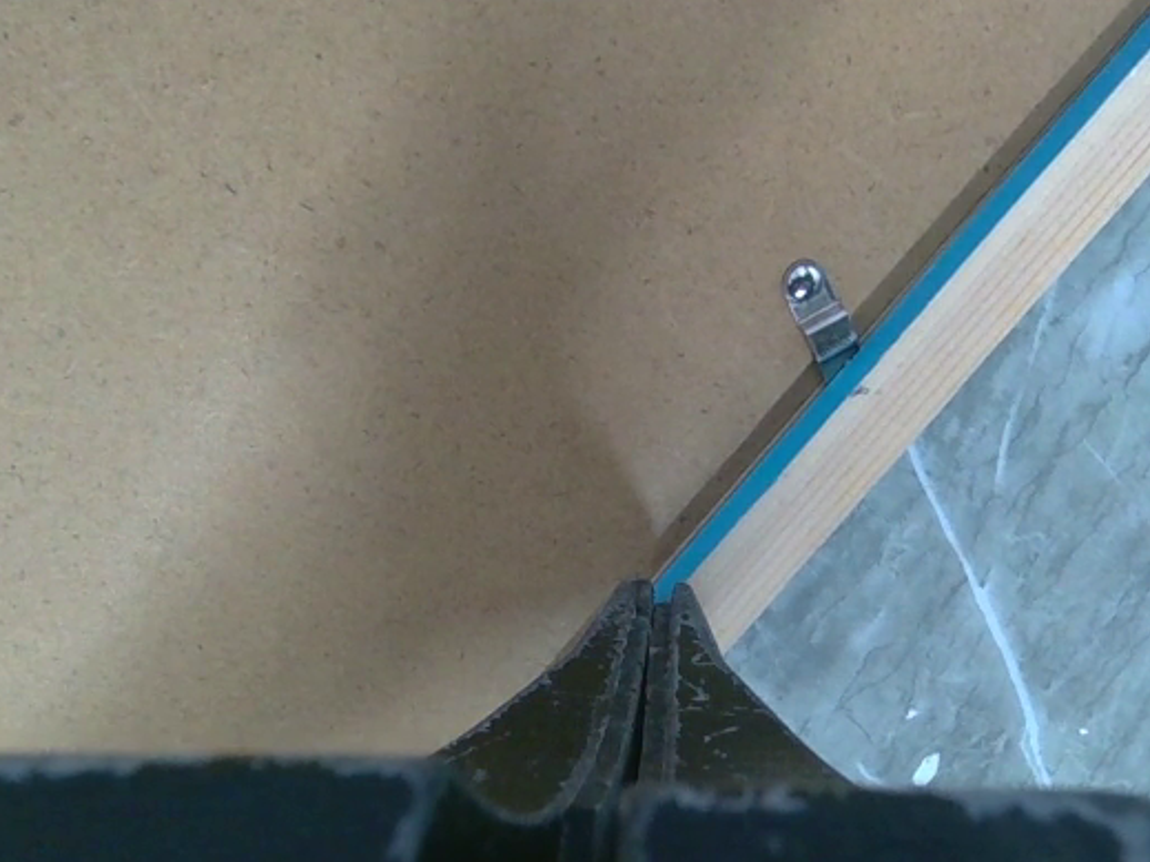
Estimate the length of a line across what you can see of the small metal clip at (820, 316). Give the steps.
Actual span ≈ 1.8 cm
Endpoints: (794, 263), (843, 362)
Apparent span = √((843 - 794)² + (362 - 263)²) = 110 px
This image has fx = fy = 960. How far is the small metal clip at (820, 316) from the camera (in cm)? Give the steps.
Distance = focal length × actual span / apparent span = 960 × 1.8 / 110 = 15.7 cm
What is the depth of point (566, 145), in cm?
13.6
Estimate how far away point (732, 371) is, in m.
0.153
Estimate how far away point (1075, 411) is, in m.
0.183
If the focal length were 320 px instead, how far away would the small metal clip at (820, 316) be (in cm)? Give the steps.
Distance = focal length × actual span / apparent span = 320 × 1.8 / 110 = 5.2 cm
